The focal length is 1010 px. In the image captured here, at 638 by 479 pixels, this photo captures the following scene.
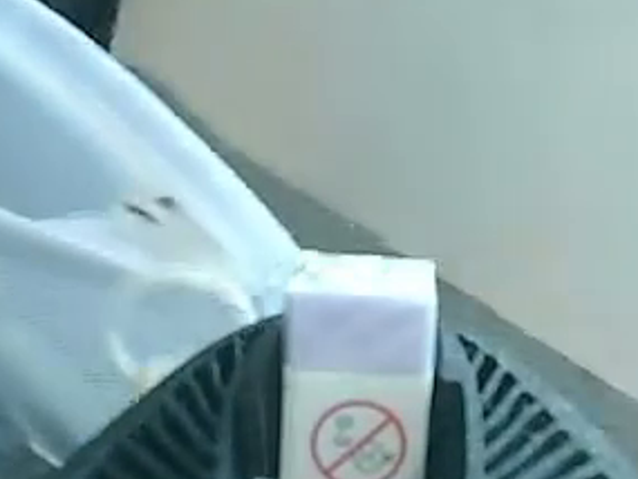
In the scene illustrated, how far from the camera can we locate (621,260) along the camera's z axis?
0.547m

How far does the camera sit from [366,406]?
4.54 inches

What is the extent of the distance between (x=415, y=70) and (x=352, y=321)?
1.758 ft

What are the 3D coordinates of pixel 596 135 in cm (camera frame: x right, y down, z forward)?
(15.5, -5.8, 55.1)

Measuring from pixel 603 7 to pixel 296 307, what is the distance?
0.476 m

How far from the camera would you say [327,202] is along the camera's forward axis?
0.690 meters

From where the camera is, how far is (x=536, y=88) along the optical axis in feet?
1.882

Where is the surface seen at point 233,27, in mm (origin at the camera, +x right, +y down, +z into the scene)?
(-63, -156, 743)

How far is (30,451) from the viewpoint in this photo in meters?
0.377

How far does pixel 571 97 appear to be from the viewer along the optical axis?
1.834ft

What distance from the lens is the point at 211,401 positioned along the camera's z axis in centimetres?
11.1

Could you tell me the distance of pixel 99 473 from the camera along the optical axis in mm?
99

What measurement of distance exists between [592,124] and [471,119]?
3.23 inches

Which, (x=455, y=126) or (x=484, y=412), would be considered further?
(x=455, y=126)

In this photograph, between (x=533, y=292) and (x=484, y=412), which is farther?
(x=533, y=292)

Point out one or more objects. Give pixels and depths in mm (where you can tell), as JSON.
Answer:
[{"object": "pouch", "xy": [57, 222]}, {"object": "eraser", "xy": [350, 475], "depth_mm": 118}]
